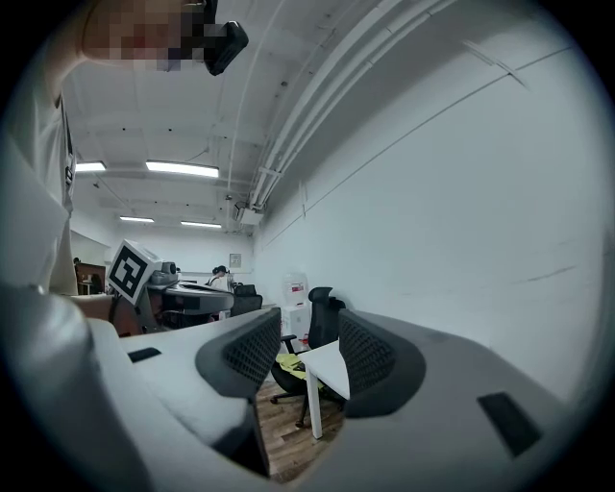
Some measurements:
what's the gap in depth from the spot at <296, 343> to the spot at <193, 146>
Reply in plain English.
That's about 0.44 m.
What is the distance between the camera and the spot at <213, 222>? Reply in plain English.
About 4.56 m from the camera.
Which is the closer of the two, the spot at <340, 164> or the spot at <332, 326>? Reply in plain English.
The spot at <332, 326> is nearer the lens.
Distance of the spot at <220, 165> from the lens? Reply in plain English.
2.60 m or so.
